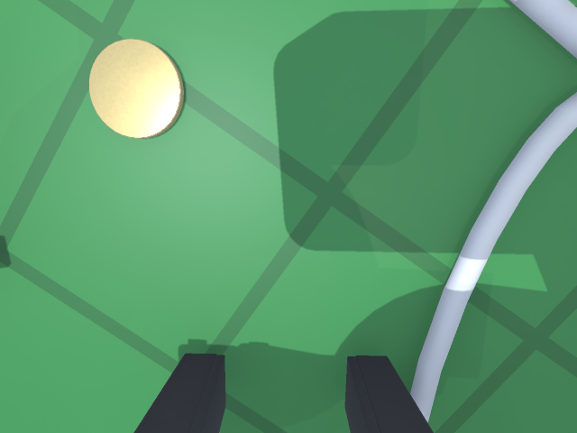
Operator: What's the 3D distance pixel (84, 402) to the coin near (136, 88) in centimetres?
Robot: 8 centimetres.
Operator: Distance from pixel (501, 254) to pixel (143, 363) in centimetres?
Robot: 9 centimetres.
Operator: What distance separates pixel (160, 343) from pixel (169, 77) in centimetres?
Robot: 6 centimetres.
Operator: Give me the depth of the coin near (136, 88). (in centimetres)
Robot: 7 centimetres.
